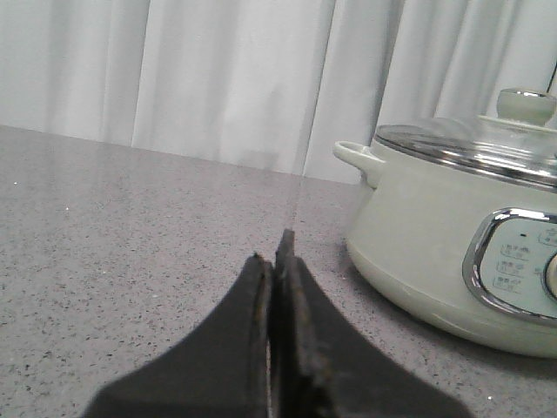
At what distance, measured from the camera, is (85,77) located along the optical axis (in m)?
0.747

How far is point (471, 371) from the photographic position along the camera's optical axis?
0.978 ft

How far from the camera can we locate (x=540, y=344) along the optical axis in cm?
29.9

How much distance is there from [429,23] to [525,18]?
0.525 feet

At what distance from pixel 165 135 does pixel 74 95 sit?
0.552ft

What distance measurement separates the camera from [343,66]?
2.428ft

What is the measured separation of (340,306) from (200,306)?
0.379 ft

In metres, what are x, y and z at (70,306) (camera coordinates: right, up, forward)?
(-0.143, -0.080, 0.294)

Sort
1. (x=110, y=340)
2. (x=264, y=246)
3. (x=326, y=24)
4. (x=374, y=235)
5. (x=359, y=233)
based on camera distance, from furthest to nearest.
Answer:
(x=326, y=24) → (x=264, y=246) → (x=359, y=233) → (x=374, y=235) → (x=110, y=340)

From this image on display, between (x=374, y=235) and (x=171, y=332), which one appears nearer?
(x=171, y=332)

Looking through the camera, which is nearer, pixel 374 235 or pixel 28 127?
pixel 374 235

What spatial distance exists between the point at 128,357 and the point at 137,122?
588mm

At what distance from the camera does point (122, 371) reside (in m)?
0.244

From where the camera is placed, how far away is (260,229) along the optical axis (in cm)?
49.5

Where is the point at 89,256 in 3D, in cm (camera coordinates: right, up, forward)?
(-16.2, -5.7, 36.6)

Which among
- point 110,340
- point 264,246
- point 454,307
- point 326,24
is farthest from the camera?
point 326,24

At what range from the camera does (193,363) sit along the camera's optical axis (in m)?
0.062

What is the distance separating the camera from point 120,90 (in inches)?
29.68

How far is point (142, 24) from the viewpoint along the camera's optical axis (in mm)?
723

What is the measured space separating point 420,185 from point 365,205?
0.216 ft

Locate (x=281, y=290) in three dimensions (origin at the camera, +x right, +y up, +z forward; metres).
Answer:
(0.001, -0.025, 0.107)

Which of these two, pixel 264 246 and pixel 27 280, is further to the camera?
pixel 264 246

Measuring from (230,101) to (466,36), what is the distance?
41.8cm
